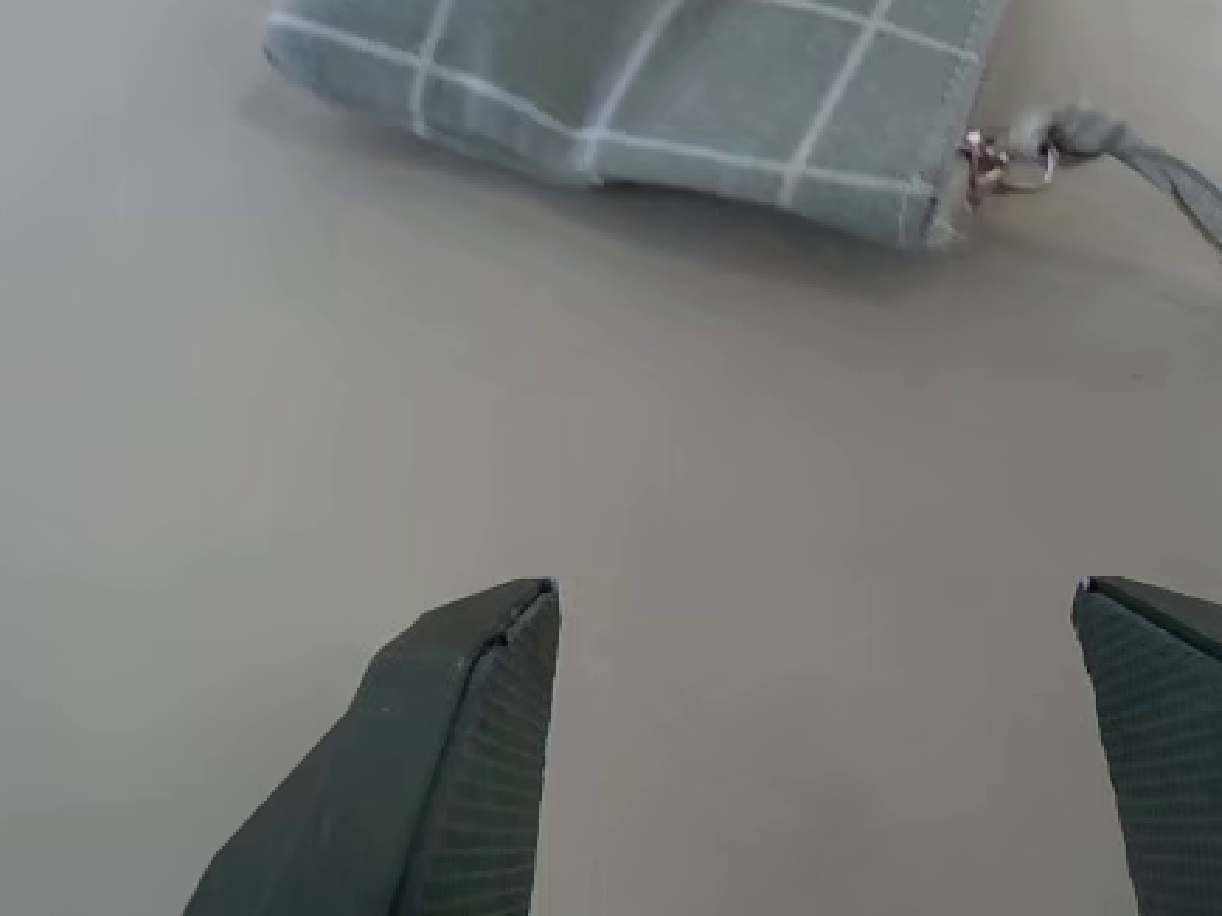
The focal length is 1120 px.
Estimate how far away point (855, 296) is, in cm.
16.4
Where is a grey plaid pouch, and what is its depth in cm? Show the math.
Pixel: (731, 26)
Opposite edges: (268, 53), (984, 53)
Span in pixels = 984 − 268 = 716 px
Physical span ≈ 11.5 cm
Distance = focal length × physical span ÷ span in pixels = 1120 × 11.5 ÷ 716 = 18.0 cm
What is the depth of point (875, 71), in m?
0.177
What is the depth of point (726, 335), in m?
0.159
